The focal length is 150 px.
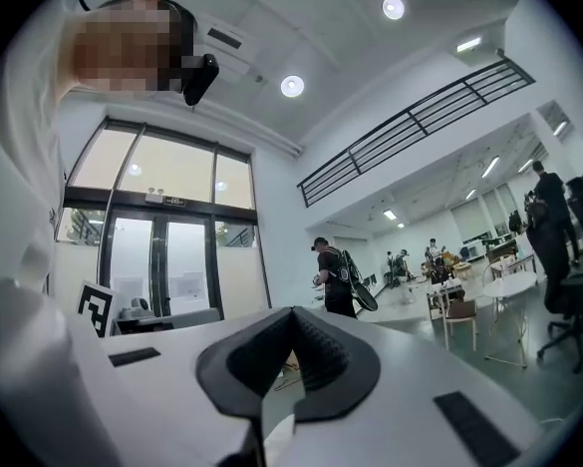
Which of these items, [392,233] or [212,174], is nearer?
[212,174]

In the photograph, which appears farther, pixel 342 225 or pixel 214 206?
pixel 342 225

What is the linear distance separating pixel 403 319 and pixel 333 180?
352.2 centimetres

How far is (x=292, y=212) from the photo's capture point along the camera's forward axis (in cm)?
372.7

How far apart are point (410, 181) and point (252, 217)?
3.305 metres

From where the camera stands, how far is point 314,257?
367.8 cm

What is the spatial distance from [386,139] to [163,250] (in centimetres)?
456.3

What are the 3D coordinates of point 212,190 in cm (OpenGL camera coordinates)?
(-158.5, 87.2, -276.7)

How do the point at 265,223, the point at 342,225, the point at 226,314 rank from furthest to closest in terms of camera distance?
1. the point at 342,225
2. the point at 265,223
3. the point at 226,314

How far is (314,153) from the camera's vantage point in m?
4.033

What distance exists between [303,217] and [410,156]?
274.3cm

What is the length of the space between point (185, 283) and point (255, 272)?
1.278m

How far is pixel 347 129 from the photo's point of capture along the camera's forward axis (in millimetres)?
3219

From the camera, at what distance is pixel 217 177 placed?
3.027 metres

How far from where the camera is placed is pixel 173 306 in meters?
1.705

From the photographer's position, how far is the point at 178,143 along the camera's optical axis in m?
2.603

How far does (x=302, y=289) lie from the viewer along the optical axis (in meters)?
3.092

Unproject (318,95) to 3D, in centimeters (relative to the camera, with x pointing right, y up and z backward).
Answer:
(74.3, 389.3, -330.6)

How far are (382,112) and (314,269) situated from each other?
4.055 m

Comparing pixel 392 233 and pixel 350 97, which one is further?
pixel 392 233

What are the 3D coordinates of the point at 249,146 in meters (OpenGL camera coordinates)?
(-1.105, 2.293, -3.556)

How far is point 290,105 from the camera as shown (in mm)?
3555

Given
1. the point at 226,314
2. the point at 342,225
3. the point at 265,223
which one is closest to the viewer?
the point at 226,314
